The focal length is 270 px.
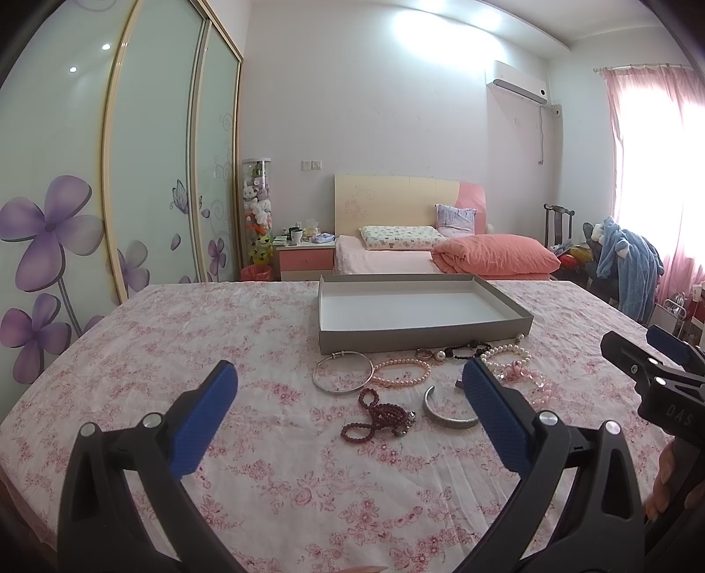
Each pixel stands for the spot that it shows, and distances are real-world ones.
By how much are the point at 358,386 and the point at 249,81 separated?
2702 mm

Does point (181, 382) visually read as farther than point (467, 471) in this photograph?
Yes

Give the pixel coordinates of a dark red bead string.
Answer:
[379,419]

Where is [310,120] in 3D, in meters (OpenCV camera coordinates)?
(-0.367, -1.478, 2.054)

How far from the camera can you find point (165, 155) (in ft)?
3.38

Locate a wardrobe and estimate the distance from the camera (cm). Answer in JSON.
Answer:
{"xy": [154, 176], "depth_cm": 97.0}

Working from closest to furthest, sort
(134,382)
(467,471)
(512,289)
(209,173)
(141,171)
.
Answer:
(467,471), (134,382), (512,289), (141,171), (209,173)

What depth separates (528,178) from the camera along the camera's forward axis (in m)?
2.42

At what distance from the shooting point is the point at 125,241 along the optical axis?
80.5cm

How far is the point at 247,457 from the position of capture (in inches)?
7.21

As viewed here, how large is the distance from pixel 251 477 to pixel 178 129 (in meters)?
1.65

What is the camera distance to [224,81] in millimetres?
1516

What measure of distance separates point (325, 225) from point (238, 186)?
0.88m

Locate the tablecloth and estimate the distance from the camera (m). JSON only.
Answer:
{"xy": [176, 353], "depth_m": 0.311}

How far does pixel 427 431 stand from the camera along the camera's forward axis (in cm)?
21.9

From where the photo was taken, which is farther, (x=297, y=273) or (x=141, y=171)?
(x=297, y=273)

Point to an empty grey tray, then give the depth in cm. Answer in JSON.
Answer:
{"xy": [423, 340], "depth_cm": 33.8}

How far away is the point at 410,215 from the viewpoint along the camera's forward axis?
2.37 meters

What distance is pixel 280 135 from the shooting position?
2070 mm

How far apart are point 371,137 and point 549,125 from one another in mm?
2322

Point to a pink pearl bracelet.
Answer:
[397,384]

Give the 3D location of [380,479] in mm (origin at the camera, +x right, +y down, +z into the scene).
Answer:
(22, 150, 172)

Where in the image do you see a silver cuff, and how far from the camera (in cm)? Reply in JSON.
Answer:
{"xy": [445, 421], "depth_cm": 22.1}
